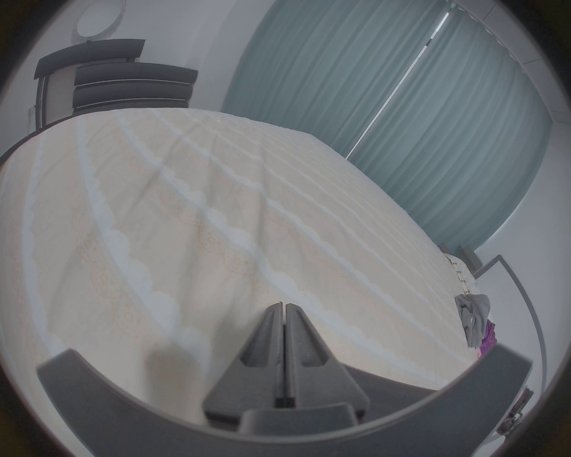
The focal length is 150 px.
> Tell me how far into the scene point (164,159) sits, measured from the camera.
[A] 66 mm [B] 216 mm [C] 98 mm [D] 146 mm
D
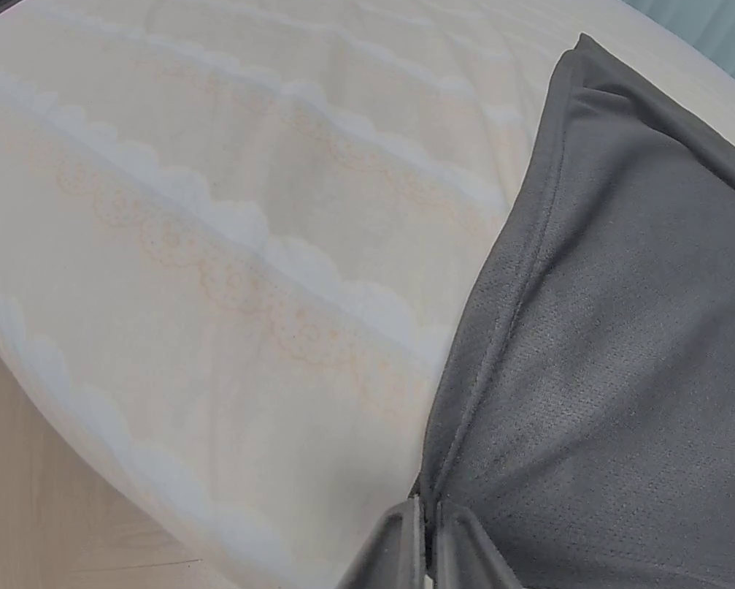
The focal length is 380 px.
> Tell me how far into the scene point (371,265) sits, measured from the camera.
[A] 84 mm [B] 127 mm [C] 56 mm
B
